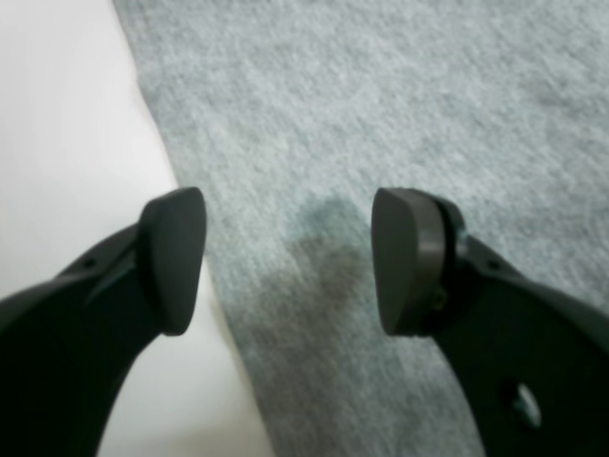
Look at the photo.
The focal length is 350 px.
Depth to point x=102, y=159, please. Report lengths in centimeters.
Around 17.8 cm
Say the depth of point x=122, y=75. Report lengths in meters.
Around 0.186 m
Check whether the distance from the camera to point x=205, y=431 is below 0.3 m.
Yes
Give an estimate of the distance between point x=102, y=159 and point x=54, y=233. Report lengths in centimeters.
Around 4.6 cm
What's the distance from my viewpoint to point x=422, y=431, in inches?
Around 4.6 in
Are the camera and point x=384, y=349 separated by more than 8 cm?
Yes
